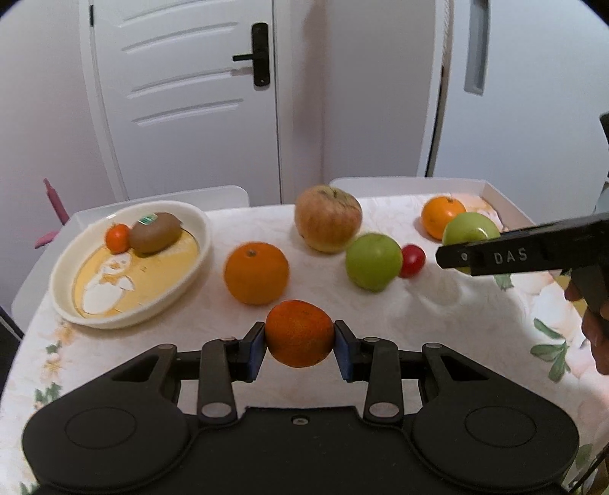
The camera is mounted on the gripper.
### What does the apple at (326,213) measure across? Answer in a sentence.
The real width of the apple at (326,213) is roughly 2.6 in.

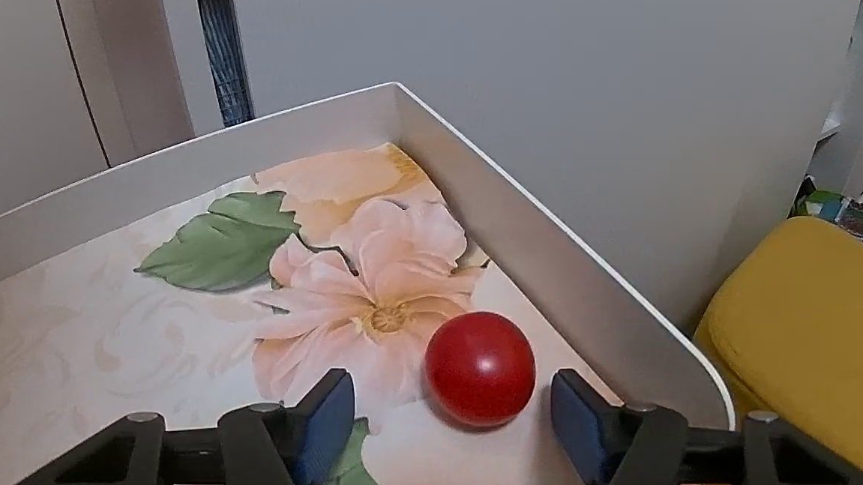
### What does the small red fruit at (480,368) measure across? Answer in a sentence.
The real width of the small red fruit at (480,368) is roughly 1.2 in.

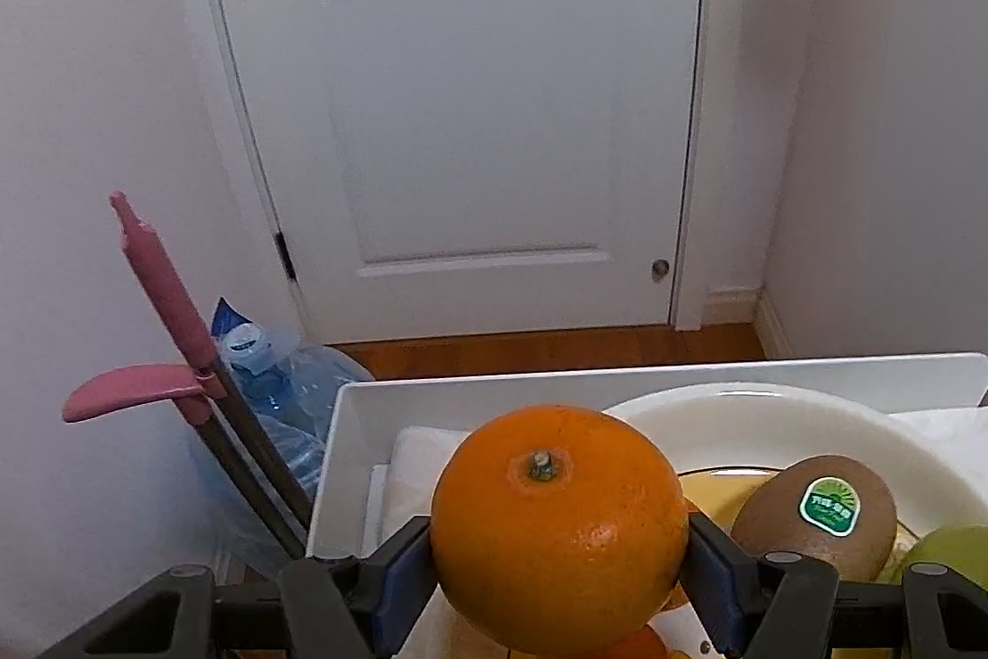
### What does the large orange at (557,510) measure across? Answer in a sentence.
The real width of the large orange at (557,510) is roughly 2.0 in.

